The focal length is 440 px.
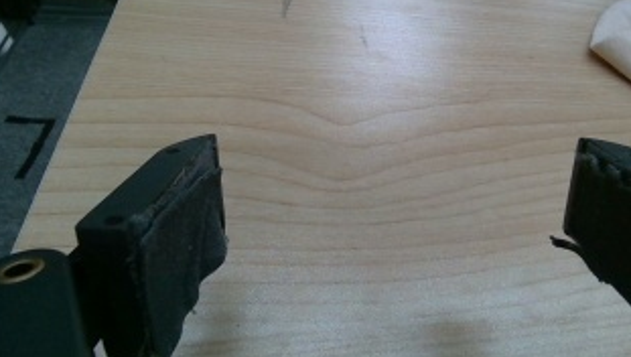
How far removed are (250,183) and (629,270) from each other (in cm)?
9.8

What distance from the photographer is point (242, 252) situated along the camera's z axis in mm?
122

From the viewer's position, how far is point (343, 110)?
15.7 centimetres

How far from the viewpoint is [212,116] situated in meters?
0.15

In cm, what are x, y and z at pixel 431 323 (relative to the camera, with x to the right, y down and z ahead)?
(3.0, 3.7, 11.3)

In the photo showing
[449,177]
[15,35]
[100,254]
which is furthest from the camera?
[15,35]

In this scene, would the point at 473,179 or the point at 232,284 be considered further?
the point at 473,179

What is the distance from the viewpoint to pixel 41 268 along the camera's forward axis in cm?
6.5

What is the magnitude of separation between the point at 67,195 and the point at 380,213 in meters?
0.09

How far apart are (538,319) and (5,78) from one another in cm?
126.0

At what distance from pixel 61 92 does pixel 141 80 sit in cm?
104.1

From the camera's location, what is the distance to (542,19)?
0.691ft

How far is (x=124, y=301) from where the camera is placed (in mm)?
68

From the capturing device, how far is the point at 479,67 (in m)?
0.18

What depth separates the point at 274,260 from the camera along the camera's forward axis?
121 mm

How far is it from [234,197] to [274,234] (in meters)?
0.02

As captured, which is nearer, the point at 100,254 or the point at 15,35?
the point at 100,254

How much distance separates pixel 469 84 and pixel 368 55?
4.3 cm

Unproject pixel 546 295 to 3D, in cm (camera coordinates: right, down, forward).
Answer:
(6.5, 3.3, 12.0)

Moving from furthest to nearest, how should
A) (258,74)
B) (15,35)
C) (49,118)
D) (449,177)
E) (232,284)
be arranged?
1. (15,35)
2. (49,118)
3. (258,74)
4. (449,177)
5. (232,284)

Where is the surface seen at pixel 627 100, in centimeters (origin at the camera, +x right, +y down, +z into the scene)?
(13.5, -3.4, 17.7)

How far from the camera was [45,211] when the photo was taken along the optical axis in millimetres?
125
